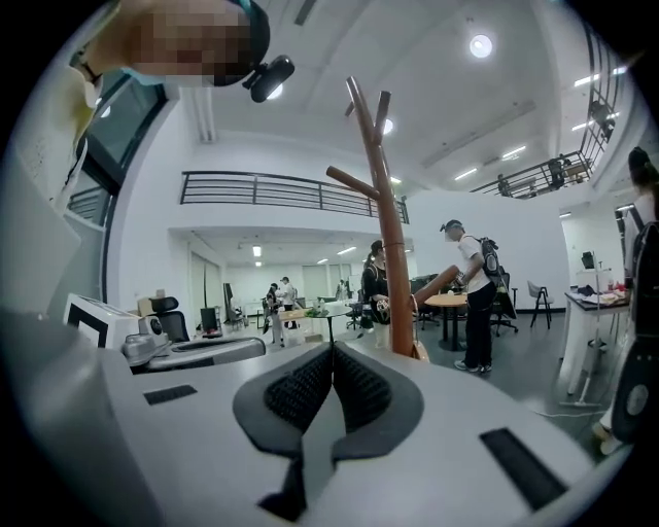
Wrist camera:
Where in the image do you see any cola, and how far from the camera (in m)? I can't tell, because I don't see any cola.
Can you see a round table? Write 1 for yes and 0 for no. 1
